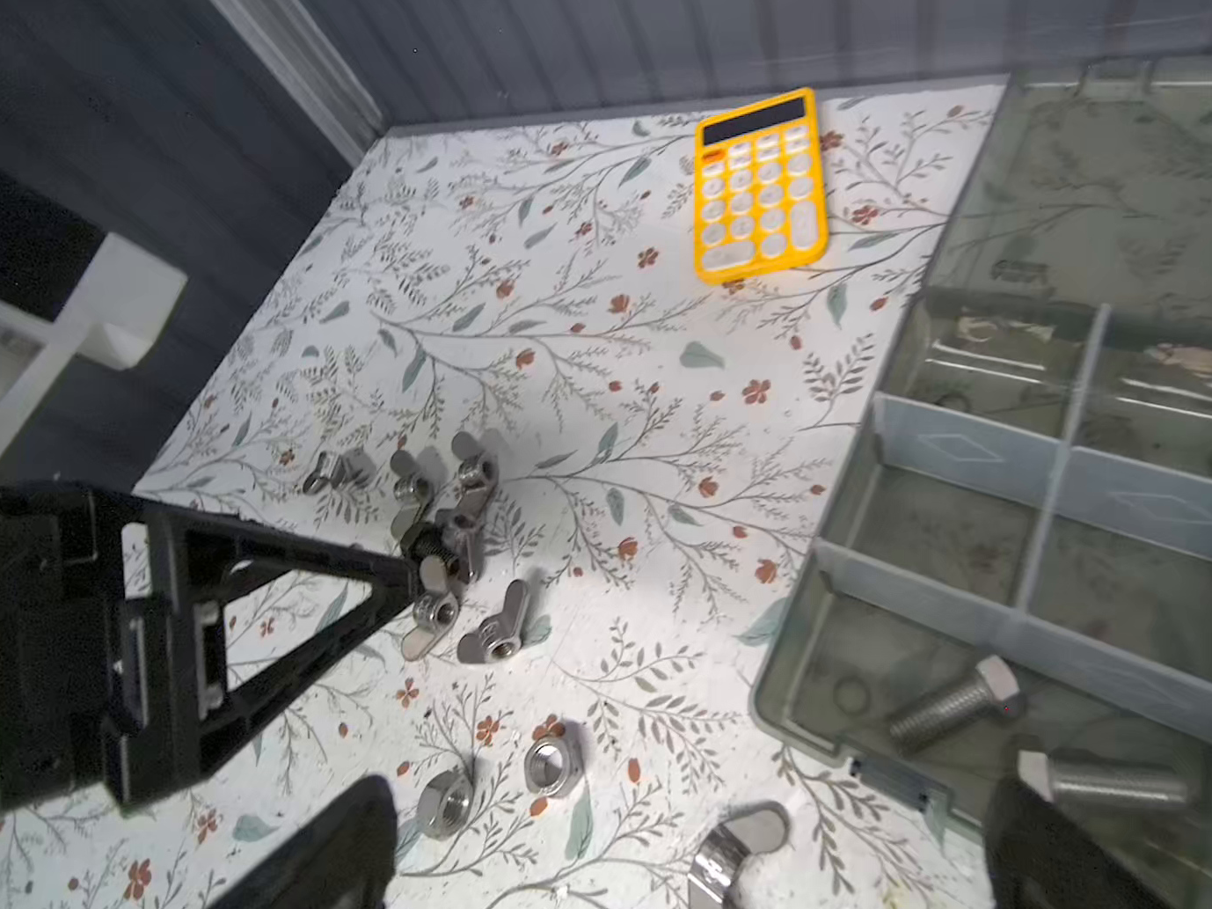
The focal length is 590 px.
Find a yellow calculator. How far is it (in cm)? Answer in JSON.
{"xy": [759, 201], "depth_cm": 38.7}
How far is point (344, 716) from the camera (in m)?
0.330
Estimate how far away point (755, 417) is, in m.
0.332
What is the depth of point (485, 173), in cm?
53.4
